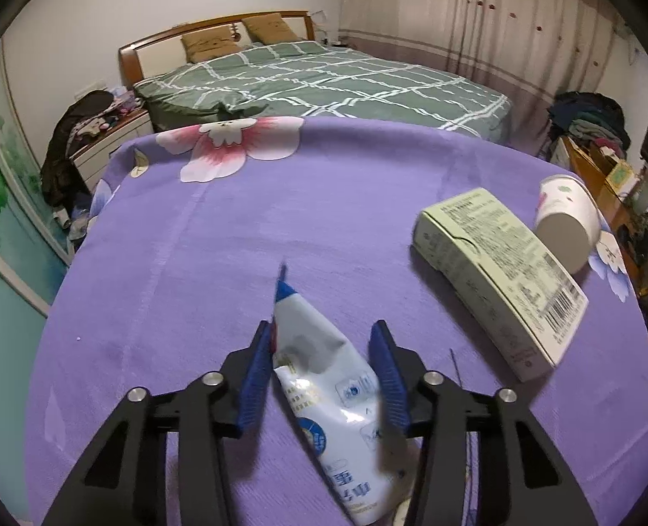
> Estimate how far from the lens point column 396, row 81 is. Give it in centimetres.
Point column 396, row 81 sits about 107.4 centimetres away.
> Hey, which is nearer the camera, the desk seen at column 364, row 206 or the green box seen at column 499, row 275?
The green box is closer.
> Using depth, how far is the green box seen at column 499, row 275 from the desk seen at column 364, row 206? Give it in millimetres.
Around 105 millimetres.
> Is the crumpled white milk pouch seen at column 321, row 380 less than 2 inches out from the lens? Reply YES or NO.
NO
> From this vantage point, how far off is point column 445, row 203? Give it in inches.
About 5.8 inches.
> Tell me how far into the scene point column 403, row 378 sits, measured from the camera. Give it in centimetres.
7.8 centimetres.
